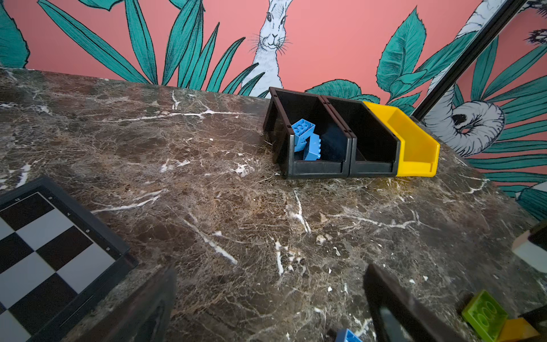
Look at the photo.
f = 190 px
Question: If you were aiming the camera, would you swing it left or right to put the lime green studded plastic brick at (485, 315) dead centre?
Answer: Right.

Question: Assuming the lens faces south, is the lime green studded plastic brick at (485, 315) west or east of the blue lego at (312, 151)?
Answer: West.

